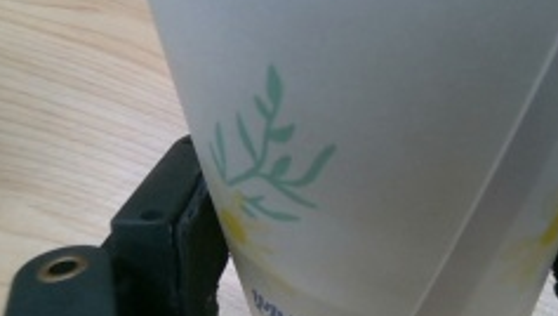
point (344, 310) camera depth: 2.7 inches
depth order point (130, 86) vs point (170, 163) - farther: point (130, 86)
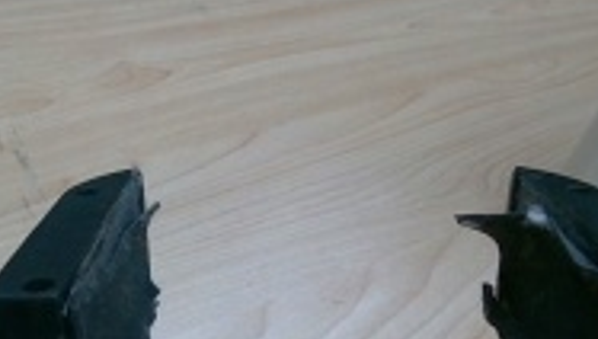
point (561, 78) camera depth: 18.1 inches
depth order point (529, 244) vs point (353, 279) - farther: point (353, 279)
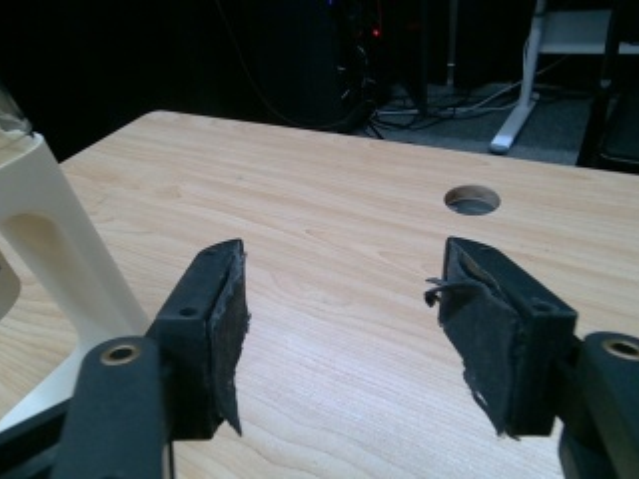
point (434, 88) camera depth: 85.7 inches
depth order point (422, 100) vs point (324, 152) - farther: point (422, 100)
